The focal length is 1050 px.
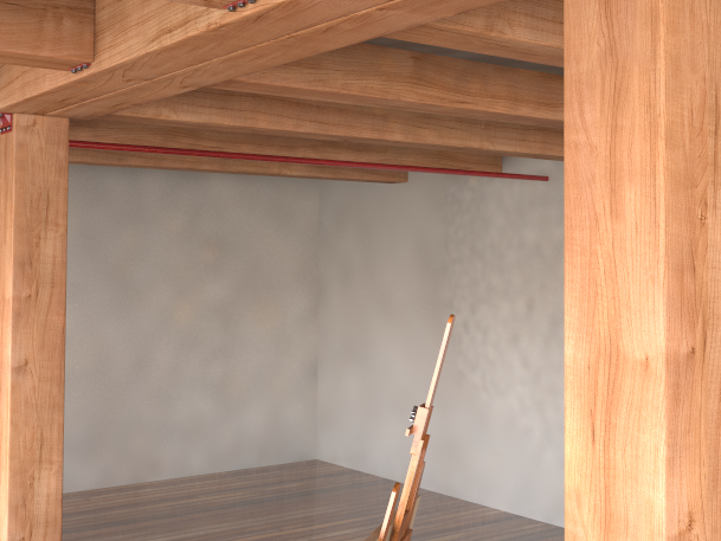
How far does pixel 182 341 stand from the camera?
1142 centimetres

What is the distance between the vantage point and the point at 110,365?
11.0 meters

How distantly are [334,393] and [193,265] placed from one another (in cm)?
217

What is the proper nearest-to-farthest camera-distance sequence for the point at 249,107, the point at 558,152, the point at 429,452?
the point at 249,107, the point at 558,152, the point at 429,452

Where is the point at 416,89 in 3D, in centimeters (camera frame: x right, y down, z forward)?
(29, -95, 544)

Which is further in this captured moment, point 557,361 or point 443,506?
point 443,506

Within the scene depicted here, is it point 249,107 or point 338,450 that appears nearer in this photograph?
point 249,107

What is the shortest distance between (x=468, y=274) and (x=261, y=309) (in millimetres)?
2852

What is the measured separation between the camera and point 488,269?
986cm

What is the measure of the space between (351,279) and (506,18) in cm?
805

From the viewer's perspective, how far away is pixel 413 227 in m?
10.8

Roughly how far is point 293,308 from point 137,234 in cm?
203

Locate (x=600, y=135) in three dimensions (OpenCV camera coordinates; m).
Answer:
(0.53, -0.30, 2.27)

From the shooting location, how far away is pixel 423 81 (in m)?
5.47

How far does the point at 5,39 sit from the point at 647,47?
9.72ft

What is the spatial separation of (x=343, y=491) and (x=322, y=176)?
314 centimetres

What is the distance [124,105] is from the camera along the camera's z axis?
5.45 meters

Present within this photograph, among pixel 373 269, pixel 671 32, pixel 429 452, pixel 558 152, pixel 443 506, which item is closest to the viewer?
pixel 671 32

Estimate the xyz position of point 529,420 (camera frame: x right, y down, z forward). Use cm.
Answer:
(152, 135, 941)

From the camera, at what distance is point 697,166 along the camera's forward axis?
2193mm

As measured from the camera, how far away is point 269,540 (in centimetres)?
882

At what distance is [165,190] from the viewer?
1128cm
